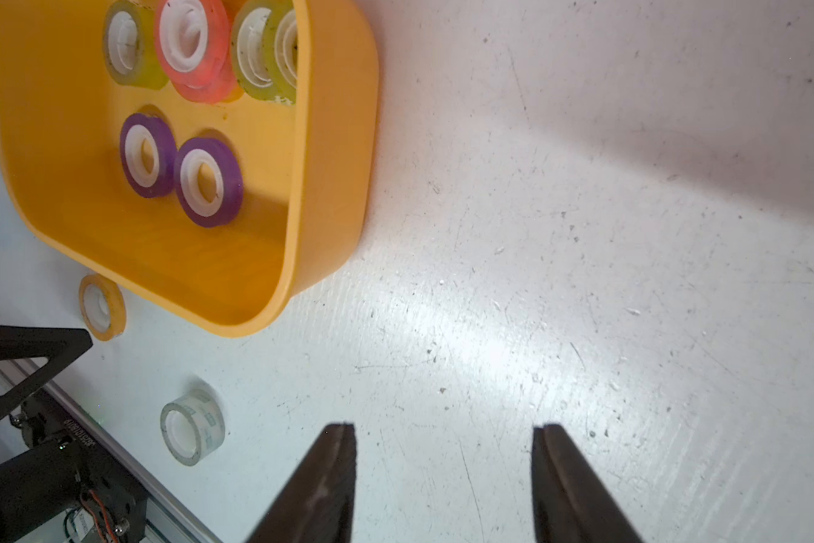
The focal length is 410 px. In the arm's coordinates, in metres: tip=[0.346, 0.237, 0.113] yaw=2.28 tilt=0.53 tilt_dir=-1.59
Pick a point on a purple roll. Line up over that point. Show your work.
Purple roll: at (210, 211)
Going straight down, the gripper lands at: (546, 310)
Gap right in the picture ~ -0.212 m
Gap up in the picture ~ 0.034 m
Picture right, in the arm's axes = (cos(yaw), sin(yaw)) = (cos(2.28), sin(2.28)) = (-0.651, 0.759)
Picture up, in the arm's axes = (-sin(yaw), cos(yaw)) = (-0.759, -0.651)
Move = gap right * picture right + gap up * picture up = -0.212 * (-0.651, 0.759) + 0.034 * (-0.759, -0.651) = (0.112, -0.183) m
New position = tip + move = (0.346, 0.237) + (0.112, -0.183) = (0.458, 0.054) m
Distance to move = sqrt(0.112**2 + (-0.183)**2) = 0.215 m
Lined up already (within 0.02 m)? 0.215 >= 0.02, so no
